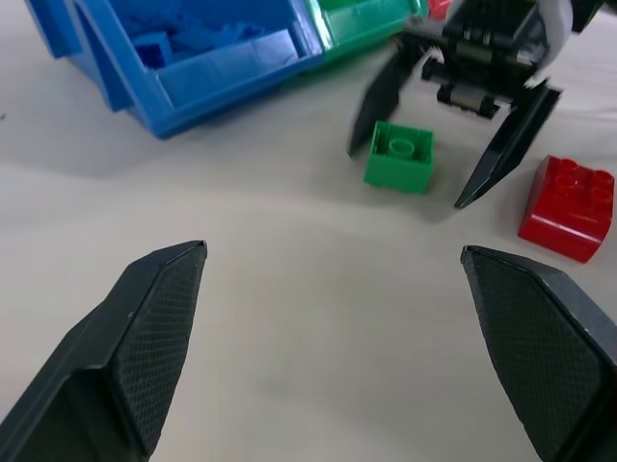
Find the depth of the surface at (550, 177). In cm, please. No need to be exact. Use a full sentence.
The depth of the surface at (550, 177) is 19 cm.
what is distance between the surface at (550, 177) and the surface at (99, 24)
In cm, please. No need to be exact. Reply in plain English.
Straight-line distance, the surface at (550, 177) to the surface at (99, 24): 23 cm.
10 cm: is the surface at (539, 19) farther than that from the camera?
Yes
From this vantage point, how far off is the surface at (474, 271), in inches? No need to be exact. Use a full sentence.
The distance from the camera to the surface at (474, 271) is 4 in.
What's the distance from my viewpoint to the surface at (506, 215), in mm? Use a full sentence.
Seen from the camera, the surface at (506, 215) lies at a depth of 196 mm.
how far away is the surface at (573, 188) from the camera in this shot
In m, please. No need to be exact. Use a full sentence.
The distance from the camera to the surface at (573, 188) is 0.18 m.
